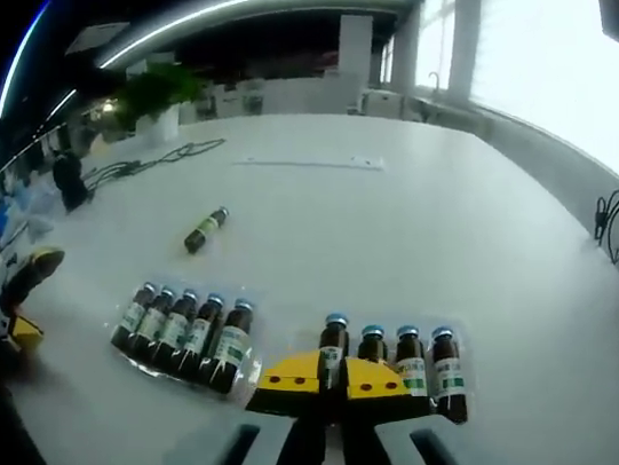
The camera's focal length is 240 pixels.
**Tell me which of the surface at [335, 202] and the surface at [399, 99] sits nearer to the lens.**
the surface at [335, 202]

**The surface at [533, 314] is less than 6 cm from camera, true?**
no

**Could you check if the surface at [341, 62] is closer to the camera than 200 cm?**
no

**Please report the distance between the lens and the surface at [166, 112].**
approx. 69 cm

